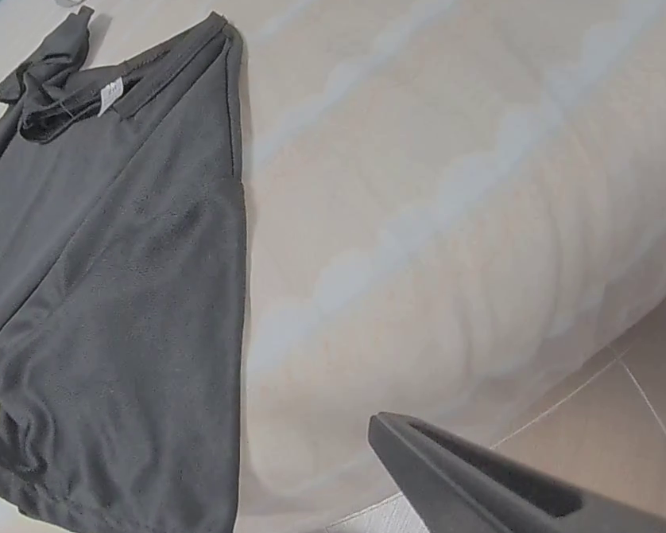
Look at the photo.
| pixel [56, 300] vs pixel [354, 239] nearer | Pixel [354, 239] |
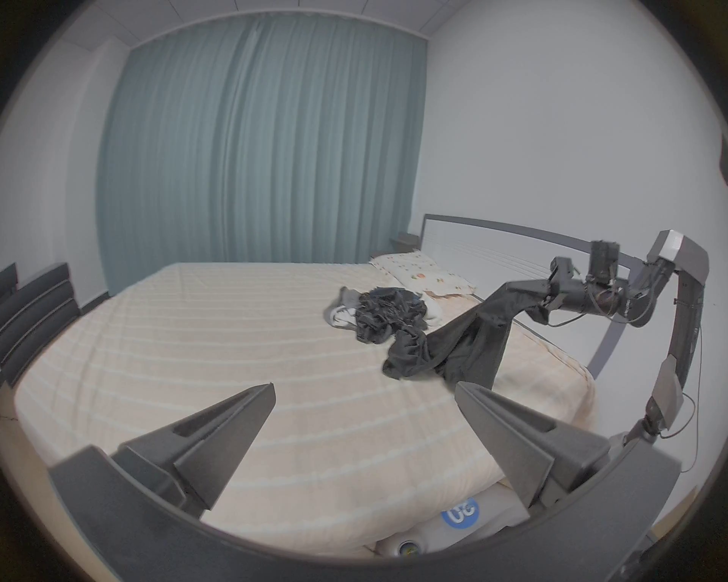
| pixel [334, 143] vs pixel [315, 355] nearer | Pixel [315, 355] |
